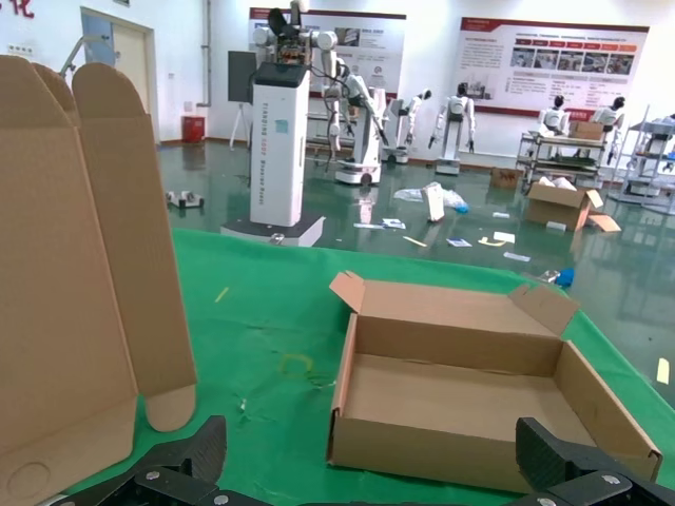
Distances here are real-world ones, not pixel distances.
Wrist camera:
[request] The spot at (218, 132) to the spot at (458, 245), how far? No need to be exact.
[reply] 3.9 meters.
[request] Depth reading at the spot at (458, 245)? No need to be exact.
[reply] 3.1 meters.
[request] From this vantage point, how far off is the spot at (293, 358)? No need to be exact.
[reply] 0.5 meters.
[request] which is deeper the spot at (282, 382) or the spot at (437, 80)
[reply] The spot at (437, 80).
